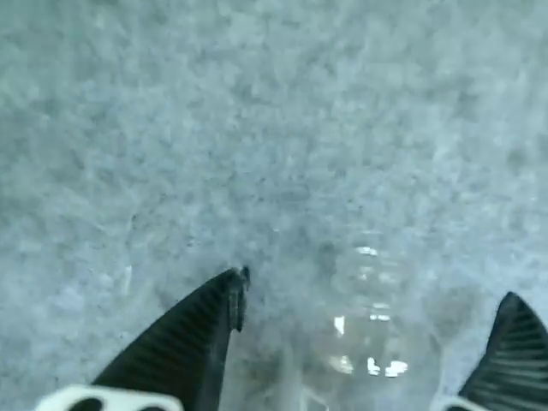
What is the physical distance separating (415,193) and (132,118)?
8.0 cm

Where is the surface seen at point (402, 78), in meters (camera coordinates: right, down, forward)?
(0.031, -0.033, 0.100)

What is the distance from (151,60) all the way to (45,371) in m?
0.108

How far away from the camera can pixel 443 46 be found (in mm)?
97

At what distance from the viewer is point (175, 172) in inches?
4.24

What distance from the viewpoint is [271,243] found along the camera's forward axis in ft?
0.375

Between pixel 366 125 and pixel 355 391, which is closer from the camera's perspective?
pixel 366 125

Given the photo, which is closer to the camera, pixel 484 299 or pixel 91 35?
pixel 91 35

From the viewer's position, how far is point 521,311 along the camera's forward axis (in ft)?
0.330

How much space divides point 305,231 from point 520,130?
0.064 meters

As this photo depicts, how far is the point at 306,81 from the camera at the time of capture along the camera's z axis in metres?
0.100

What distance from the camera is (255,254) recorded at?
0.115 metres

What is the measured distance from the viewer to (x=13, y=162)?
0.107 m

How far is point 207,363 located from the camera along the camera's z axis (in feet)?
0.288

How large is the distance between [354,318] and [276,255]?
0.108ft

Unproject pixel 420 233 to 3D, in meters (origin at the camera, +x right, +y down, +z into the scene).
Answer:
(0.040, 0.008, 0.113)

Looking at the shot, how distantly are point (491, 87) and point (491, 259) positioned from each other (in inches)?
1.95

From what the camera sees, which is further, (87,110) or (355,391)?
(355,391)

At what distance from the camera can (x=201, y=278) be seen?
118mm

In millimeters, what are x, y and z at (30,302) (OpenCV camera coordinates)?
(-79, 30, 121)

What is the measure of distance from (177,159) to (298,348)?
0.233 feet
